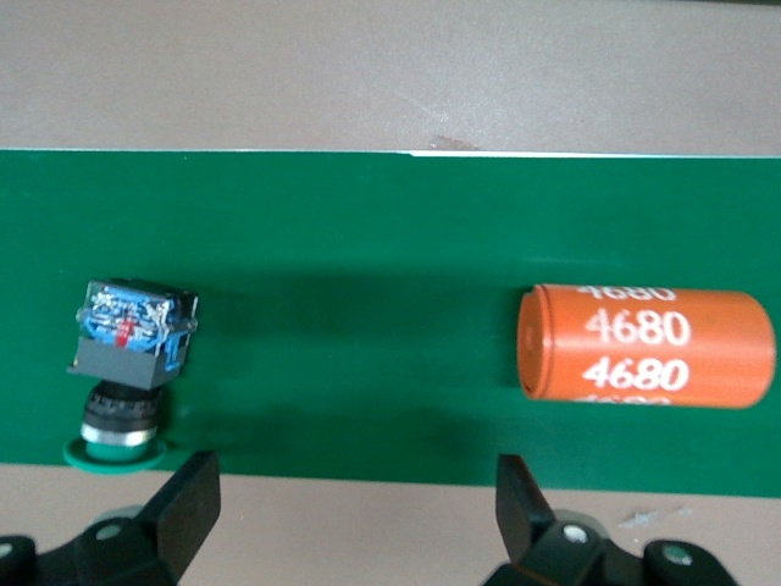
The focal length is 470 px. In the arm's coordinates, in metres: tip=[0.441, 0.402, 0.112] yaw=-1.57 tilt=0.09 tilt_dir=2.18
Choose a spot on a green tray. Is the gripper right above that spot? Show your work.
Green tray: at (359, 280)
Going straight down, the gripper lands at: (376, 410)
Offset right in the image: about -0.006 m
Offset up in the image: about 0.059 m
Image right, in the arm's axes = (cos(yaw), sin(yaw)) = (cos(-1.57), sin(-1.57)) = (0.001, -1.000)
Image up, in the arm's axes = (-sin(yaw), cos(yaw)) = (1.000, 0.001)
Move = offset right * image right + offset up * image up = -0.006 * (0.001, -1.000) + 0.059 * (1.000, 0.001) = (0.059, 0.006) m
Goal = tip + move = (0.441, 0.402) + (0.059, 0.006) = (0.500, 0.408) m
Length of the move = sqrt(0.059^2 + 0.006^2) = 0.059 m
Lined up (within 0.02 m)? 0.059 >= 0.02, so no
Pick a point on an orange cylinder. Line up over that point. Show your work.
Orange cylinder: at (594, 344)
Going straight down, the gripper lands at: (376, 410)
Offset right in the image: about 0.081 m
Offset up in the image: about 0.041 m
Image right, in the arm's axes = (cos(yaw), sin(yaw)) = (cos(-1.57), sin(-1.57)) = (0.001, -1.000)
Image up, in the arm's axes = (-sin(yaw), cos(yaw)) = (1.000, 0.001)
Move = offset right * image right + offset up * image up = 0.081 * (0.001, -1.000) + 0.041 * (1.000, 0.001) = (0.041, -0.081) m
Goal = tip + move = (0.441, 0.402) + (0.041, -0.081) = (0.482, 0.321) m
Length of the move = sqrt(0.041^2 + (-0.081)^2) = 0.091 m
Lined up before moving (within 0.02 m)? 0.091 >= 0.02, so no
